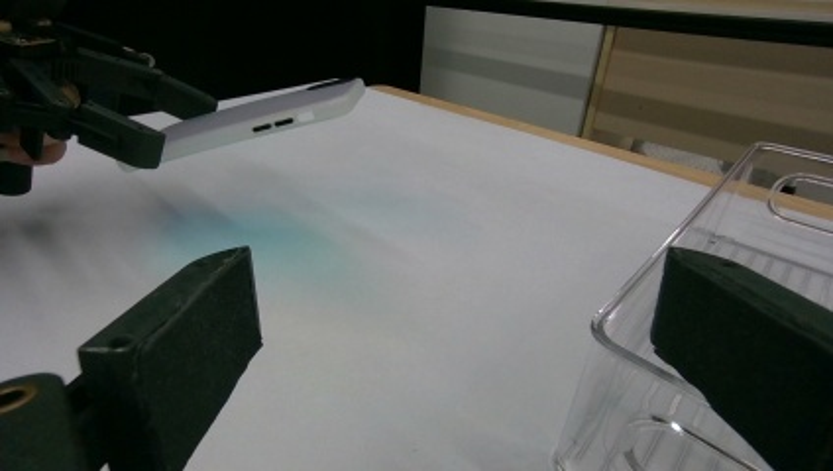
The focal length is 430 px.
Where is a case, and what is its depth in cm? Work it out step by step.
Location: (256, 120)
Opposite edges: (165, 142), (365, 90)
Apparent size = √((365 - 165)² + (142 - 90)²) = 207 px
Real size ≈ 11.7 cm
Depth = focal length · real size / apparent size = 430 · 11.7 / 207 = 24.3 cm
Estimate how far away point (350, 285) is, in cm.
25.6
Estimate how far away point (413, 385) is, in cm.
19.7
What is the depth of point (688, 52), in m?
1.217
